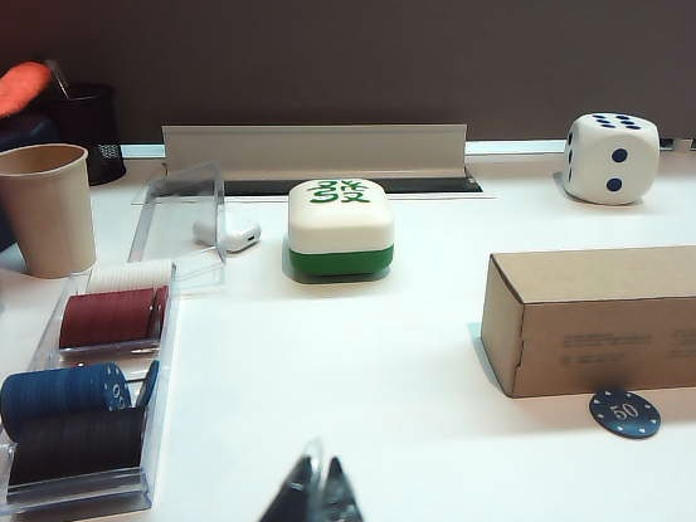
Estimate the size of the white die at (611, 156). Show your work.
True size ≈ 10.0 cm
Endpoints: (606, 204), (617, 114)
Size in pixels = √((617 − 606)² + (204 − 114)²) = 91 px
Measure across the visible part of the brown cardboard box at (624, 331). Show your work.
True size ≈ 8.8 cm
Endpoints: (621, 249), (627, 387)
Size in pixels = √((627 − 621)² + (387 − 249)²) = 138 px
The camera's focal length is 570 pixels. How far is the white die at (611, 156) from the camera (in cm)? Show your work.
Depth = focal length × true size / size in pixels = 570 × 10.0 / 91 = 62.6 cm
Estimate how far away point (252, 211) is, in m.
0.59
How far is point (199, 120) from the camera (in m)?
0.71
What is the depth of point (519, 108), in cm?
73.8
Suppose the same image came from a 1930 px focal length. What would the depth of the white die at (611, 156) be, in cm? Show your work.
Depth = focal length × true size / size in pixels = 1930 × 10.0 / 91 = 212.1 cm
